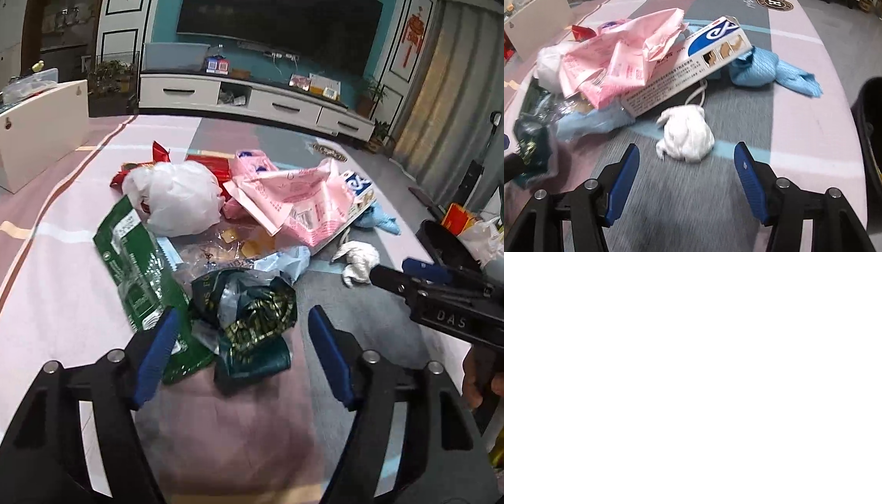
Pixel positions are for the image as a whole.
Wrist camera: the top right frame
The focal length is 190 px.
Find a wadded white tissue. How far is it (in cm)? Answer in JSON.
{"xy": [687, 137], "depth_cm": 14.7}
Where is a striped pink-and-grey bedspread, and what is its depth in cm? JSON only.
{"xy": [799, 46], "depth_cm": 23.8}
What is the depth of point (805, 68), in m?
0.209
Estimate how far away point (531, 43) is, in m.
0.330
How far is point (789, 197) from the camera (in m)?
0.063
